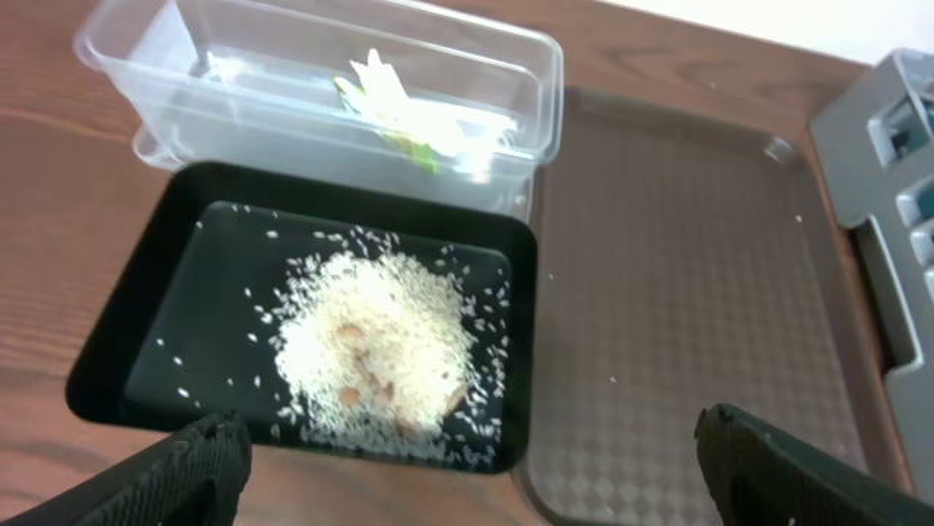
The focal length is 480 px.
lens-to-dark brown serving tray at (695, 314) distance: 40.0 cm
the black tray at (180, 313) z-depth: 32.9 cm
the black tray at (180, 313) side-to-side offset from the jaws: left by 20.3 cm
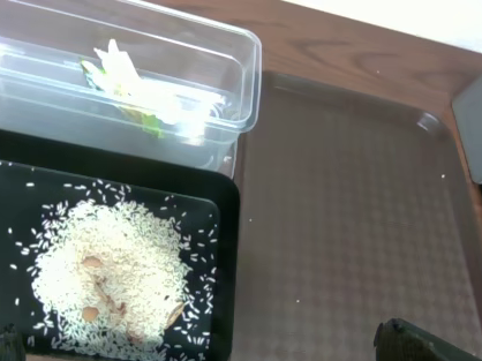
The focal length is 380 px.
lens-to-dark brown serving tray at (360, 249) distance: 40.6 cm
the dark brown serving tray at (360, 249) side-to-side offset from the jaws: right by 17.6 cm
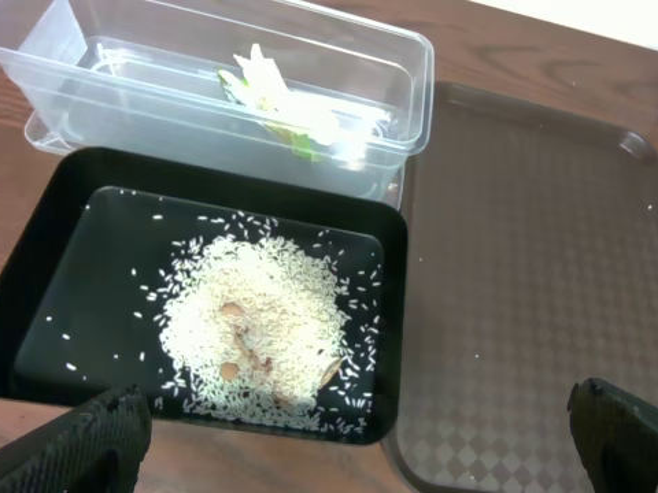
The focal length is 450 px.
lens-to-black tray at (66, 292) distance: 32.4 cm
the black tray at (66, 292) side-to-side offset from the jaws: left by 21.3 cm
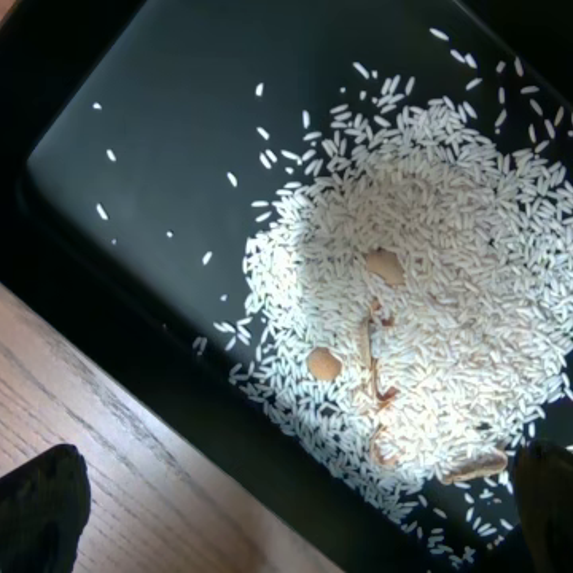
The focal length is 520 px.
lens-to-black tray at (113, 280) distance: 20.7 cm
the black tray side-to-side offset from the jaws: left by 7.3 cm
